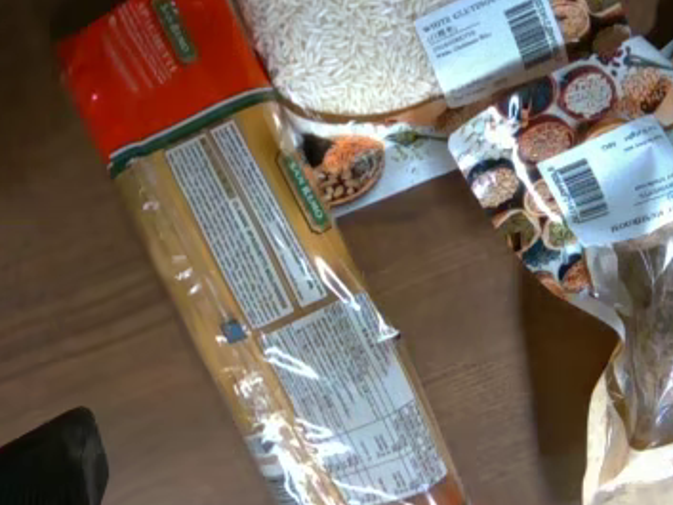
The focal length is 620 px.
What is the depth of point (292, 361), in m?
0.24
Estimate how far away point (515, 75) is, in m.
0.23
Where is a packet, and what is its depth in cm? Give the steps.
Pixel: (294, 340)
Edge pixels: (181, 315), (341, 243)
Size in pixels = sqrt((341 - 181)^2 + (315 - 243)^2) = 175 px
Actual size ≈ 7.1 cm
Distance = focal length * actual size / size in pixels = 620 * 7.1 / 175 = 25.2 cm
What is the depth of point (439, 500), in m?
0.24
